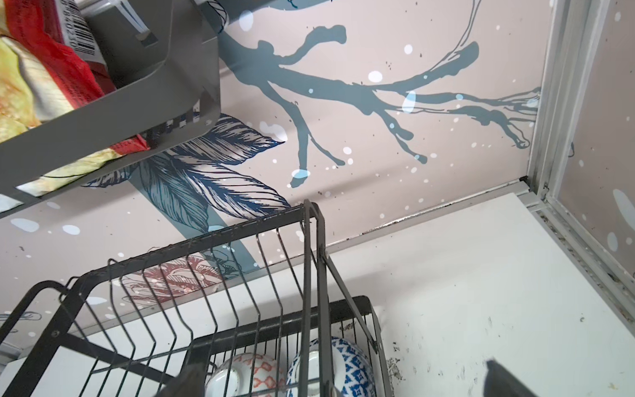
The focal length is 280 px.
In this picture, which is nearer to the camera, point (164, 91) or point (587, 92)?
point (164, 91)

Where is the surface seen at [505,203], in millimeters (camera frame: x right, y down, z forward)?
(328, 8, 464)

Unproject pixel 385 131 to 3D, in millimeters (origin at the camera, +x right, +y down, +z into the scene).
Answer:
(110, -98, 447)

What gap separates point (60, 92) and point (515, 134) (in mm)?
568

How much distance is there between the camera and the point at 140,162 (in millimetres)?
468

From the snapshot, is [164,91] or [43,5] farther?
[43,5]

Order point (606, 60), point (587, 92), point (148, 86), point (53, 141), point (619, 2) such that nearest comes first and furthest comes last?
1. point (148, 86)
2. point (53, 141)
3. point (619, 2)
4. point (606, 60)
5. point (587, 92)

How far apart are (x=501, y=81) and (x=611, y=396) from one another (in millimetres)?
384

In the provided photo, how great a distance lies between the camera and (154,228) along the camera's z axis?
21.45 inches

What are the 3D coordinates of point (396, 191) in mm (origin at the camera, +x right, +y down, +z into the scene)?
(148, -12, 516)

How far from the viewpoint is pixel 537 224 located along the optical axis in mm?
416

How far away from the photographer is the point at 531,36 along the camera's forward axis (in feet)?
1.19

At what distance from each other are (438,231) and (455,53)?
0.26 m

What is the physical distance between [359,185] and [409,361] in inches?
10.75

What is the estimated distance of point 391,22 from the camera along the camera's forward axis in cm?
35.9

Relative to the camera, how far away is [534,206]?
46.0 cm

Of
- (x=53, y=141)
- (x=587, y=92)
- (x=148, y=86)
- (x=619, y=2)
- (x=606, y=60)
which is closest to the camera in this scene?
(x=148, y=86)

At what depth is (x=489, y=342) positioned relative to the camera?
338mm

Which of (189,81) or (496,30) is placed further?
(496,30)

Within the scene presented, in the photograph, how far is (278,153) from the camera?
1.529 ft

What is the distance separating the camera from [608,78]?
322 mm

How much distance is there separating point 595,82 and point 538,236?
20.5cm

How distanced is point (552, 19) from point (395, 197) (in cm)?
31.6
